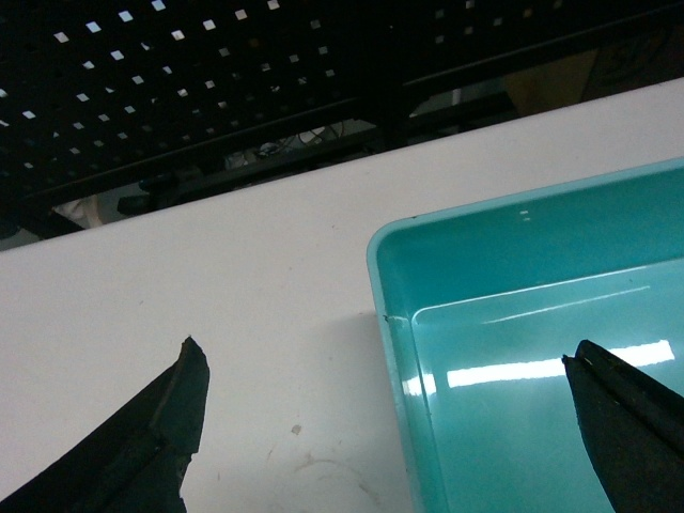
the white table at pixel 213,279 camera distance	0.311m
foreground pick, the surface at 41,165 vs the surface at 357,352	The surface at 357,352
the surface at 145,372 or the surface at 180,46 in front	The surface at 145,372
the surface at 529,39 distance to camera	0.543m
the surface at 270,258 depth (from camera)	0.308m
d(the white table at pixel 213,279, the surface at 145,372)	0.076m
the surface at 372,389 camera range	0.253m
